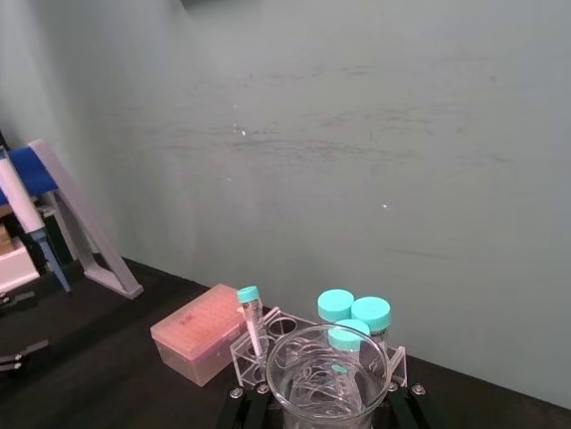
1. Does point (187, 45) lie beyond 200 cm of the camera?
no
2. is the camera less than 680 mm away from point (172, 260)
no
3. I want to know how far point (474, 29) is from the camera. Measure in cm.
I'd say 51.7 cm.
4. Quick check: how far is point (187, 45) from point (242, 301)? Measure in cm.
67.6 cm or so.
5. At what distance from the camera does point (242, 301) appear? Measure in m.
It's 0.389 m away.
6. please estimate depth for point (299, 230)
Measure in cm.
Somewhere near 86.8 cm.
